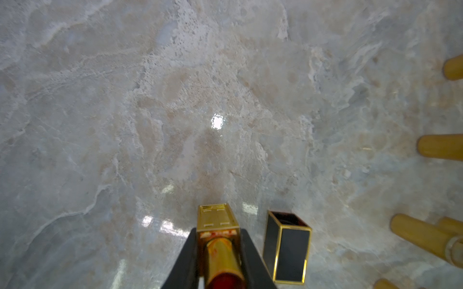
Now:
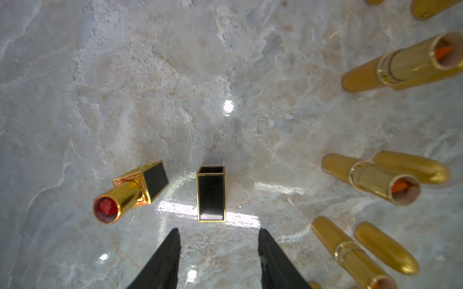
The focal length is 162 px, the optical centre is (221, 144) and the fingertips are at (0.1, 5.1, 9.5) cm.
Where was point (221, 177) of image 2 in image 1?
[308, 233]
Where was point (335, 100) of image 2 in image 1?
[408, 161]
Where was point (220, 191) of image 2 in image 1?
[304, 249]
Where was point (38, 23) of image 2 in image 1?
[106, 14]
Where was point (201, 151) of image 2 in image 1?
[271, 193]
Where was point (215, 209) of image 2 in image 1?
[294, 268]
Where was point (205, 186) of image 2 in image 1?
[288, 241]
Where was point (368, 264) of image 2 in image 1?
out of view
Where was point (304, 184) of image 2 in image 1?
[370, 242]
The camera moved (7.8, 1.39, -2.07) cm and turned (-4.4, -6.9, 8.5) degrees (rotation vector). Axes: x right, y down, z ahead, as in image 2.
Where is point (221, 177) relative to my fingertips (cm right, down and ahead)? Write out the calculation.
In image 1: (308, 233)
Lens distortion: small
Corrected for the turn = (308, 233) rotated by (4.4, 6.9, -8.5) degrees = (343, 208)
Shift in x = 343 - 221 = 122 px
Pixels from centre = 343 - 221 = 122 px
Depth = (focal length * move right - pixels from centre * move ahead) / shift = (162 * 7.8 - 122 * (-2.07)) / 122 = (1263.6 - (-252.54)) / 122 = 1516.14 / 122 = 12.4 cm
Right of the camera = (x - centre x) * depth / focal length = (221 - 221) * 12.4 / 162 = 0.0 cm
Down from the camera = (y - centre y) * depth / focal length = (177 - 144) * 12.4 / 162 = 2.5 cm
From the fingertips = (right, down, depth) - fingertips = (0.0, 2.5, 12.4) - (0.1, 5.1, 9.5) = (-0.1, -2.6, 2.9) cm
Between the fingers? no
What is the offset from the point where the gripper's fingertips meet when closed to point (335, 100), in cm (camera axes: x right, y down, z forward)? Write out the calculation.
In image 1: (408, 161)
Lens distortion: small
Corrected for the turn = (408, 161) rotated by (4.4, 6.9, -8.5) degrees = (461, 116)
Shift in x = 461 - 335 = 126 px
Pixels from centre = 461 - 221 = 240 px
Depth = (focal length * move right - pixels from centre * move ahead) / shift = (162 * 7.8 - 240 * (-2.07)) / 126 = (1263.6 - (-496.8)) / 126 = 1760.4 / 126 = 14.0 cm
Right of the camera ~ 9.9 cm
Down from the camera ~ -3.6 cm
From the fingertips = (right, down, depth) - fingertips = (9.9, -3.6, 14.0) - (0.1, 5.1, 9.5) = (9.8, -8.7, 4.5) cm
Between the fingers? no
